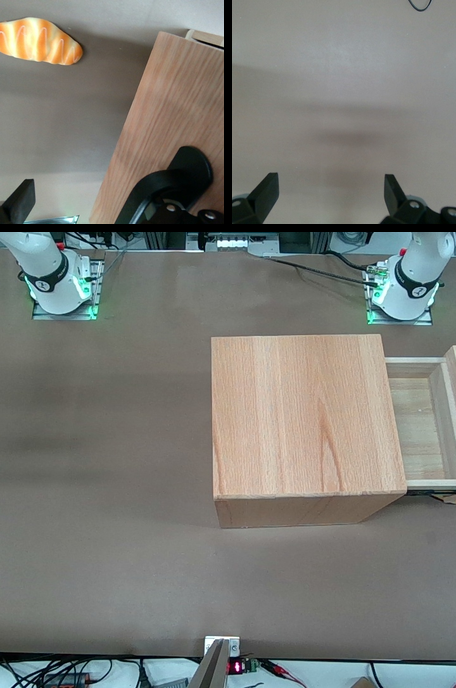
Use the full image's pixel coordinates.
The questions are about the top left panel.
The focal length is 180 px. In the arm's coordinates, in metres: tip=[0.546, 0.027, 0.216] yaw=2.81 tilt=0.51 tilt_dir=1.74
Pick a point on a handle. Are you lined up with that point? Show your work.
Handle: pixel (190, 165)
Going straight down, the gripper lands at: (62, 79)
Gap right in the picture ≈ 0.064 m
Gap up in the picture ≈ 0.037 m, after correcting for the viewing angle (in raw pixels, the point is below the landing spot)
Picture right, in the arm's axes = (cos(yaw), sin(yaw)) = (cos(2.81), sin(2.81)) = (-0.946, 0.326)
Picture up, in the arm's axes = (-sin(yaw), cos(yaw)) = (-0.326, -0.946)
Move = gap right × picture right + gap up × picture up = 0.064 × (-0.946, 0.326) + 0.037 × (-0.326, -0.946) = (-0.073, -0.014) m
Goal = tip + move = (0.546, 0.027) + (-0.073, -0.014) = (0.473, 0.013) m
Length of the move = √((-0.073)² + (-0.014)²) = 0.074 m
Lined up (within 0.02 m)? 0.074 ≥ 0.02, so no
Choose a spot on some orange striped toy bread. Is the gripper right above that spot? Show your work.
Orange striped toy bread: pixel (36, 40)
Going straight down, the gripper lands at: (62, 79)
Gap right in the picture ≈ -0.031 m
Gap up in the picture ≈ 0.077 m
Picture right, in the arm's axes = (cos(yaw), sin(yaw)) = (cos(2.81), sin(2.81)) = (-0.946, 0.326)
Picture up, in the arm's axes = (-sin(yaw), cos(yaw)) = (-0.326, -0.946)
Move = gap right × picture right + gap up × picture up = -0.031 × (-0.946, 0.326) + 0.077 × (-0.326, -0.946) = (0.004, -0.083) m
Goal = tip + move = (0.546, 0.027) + (0.004, -0.083) = (0.550, -0.056) m
Length of the move = √(0.004² + (-0.083)²) = 0.083 m
Lined up (within 0.02 m)? 0.083 ≥ 0.02, so no
